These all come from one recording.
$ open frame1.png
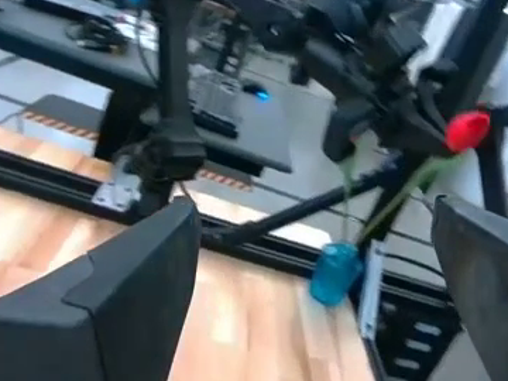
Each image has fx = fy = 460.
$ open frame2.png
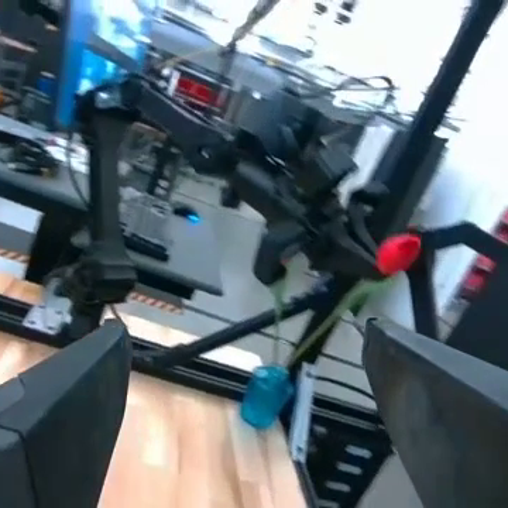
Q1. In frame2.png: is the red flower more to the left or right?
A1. right

